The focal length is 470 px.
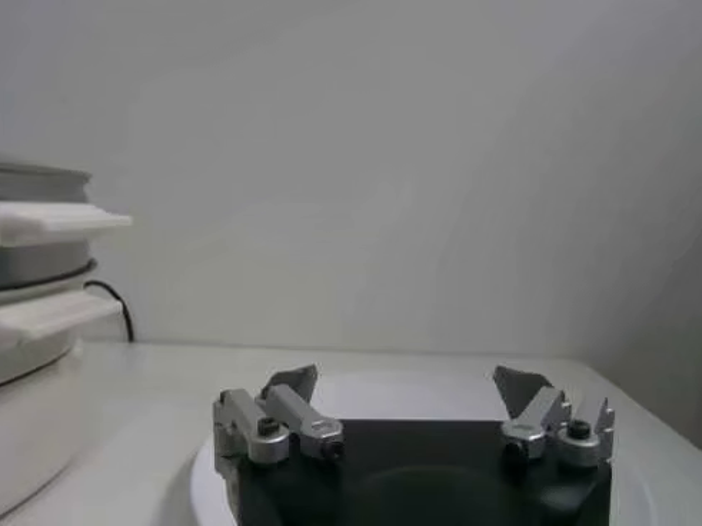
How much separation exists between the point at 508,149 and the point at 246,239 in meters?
0.372

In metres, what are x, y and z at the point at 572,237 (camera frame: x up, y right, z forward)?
(0.035, 0.307, 0.625)

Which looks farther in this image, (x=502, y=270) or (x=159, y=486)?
(x=502, y=270)

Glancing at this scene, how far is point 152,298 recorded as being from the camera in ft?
2.179

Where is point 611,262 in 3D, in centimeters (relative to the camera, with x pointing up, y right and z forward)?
(0.1, 36.4, 62.8)

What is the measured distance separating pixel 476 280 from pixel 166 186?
43.9 cm

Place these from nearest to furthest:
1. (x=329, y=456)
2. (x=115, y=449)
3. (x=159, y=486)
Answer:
(x=329, y=456)
(x=159, y=486)
(x=115, y=449)

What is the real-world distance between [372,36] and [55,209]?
0.450 meters

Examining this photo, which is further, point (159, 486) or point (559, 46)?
point (559, 46)

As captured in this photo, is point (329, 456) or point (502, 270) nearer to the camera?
point (329, 456)

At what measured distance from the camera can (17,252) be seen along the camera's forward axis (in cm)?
29.4

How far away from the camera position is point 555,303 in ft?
2.097

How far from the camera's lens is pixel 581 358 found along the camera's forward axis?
64.8 centimetres

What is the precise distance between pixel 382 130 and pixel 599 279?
0.366 metres

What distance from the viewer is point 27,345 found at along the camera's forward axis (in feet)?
1.024

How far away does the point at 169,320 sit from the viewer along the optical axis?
0.667 meters

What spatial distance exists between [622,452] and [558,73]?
46.4 cm

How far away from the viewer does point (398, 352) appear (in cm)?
65.7

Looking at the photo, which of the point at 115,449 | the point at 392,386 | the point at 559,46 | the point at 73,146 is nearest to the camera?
the point at 115,449

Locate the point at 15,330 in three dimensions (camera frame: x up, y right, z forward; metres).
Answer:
(-0.038, -0.185, 0.271)

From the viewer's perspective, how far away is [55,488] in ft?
1.125

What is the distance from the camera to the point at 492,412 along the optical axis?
46.3 cm

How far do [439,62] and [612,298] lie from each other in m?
0.403
